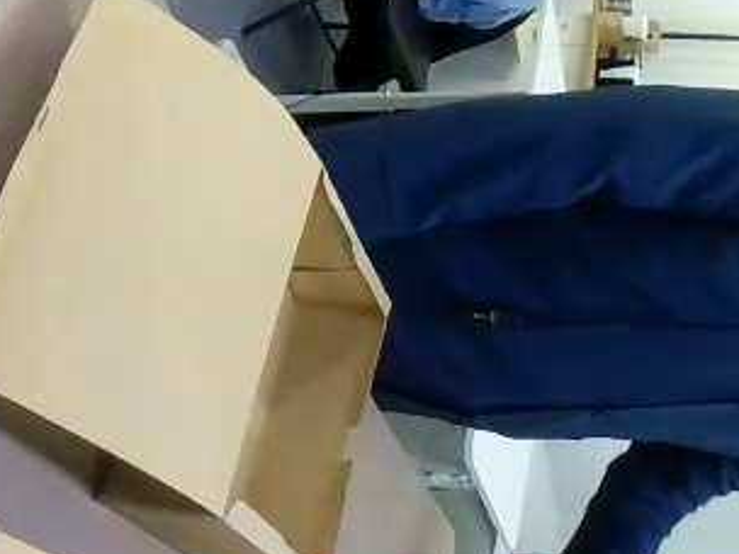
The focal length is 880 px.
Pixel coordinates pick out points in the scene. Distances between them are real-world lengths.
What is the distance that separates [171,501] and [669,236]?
1.617ft

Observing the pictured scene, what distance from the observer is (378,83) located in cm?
236.2

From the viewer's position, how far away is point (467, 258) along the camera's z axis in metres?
0.812

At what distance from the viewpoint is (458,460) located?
1.540 meters

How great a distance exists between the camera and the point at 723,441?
2.736ft

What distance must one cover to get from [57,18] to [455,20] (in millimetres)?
1855

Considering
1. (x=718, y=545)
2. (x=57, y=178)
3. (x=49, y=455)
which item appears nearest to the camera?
(x=57, y=178)

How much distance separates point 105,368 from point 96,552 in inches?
6.07

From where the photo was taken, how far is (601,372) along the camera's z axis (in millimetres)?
808

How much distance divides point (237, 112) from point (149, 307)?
0.131 meters

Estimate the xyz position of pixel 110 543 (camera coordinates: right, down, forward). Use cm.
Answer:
(-15.9, 15.9, 50.3)

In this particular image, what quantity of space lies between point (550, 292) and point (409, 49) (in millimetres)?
1463

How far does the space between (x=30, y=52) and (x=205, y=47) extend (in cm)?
9.7

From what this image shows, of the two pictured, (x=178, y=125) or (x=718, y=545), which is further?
(x=718, y=545)

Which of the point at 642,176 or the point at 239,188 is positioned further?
the point at 642,176

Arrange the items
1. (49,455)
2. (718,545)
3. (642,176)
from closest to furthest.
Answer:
1. (49,455)
2. (642,176)
3. (718,545)

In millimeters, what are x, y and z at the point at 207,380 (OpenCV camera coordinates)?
(-85, 54, 457)

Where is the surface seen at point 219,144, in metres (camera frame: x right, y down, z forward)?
(-0.082, -0.074, 0.480)

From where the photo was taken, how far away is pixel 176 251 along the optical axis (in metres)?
0.445

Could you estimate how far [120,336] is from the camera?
0.410 m

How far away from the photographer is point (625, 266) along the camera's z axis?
0.759 m

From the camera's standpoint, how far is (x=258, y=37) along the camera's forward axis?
2181 mm

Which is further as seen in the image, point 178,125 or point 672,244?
point 672,244
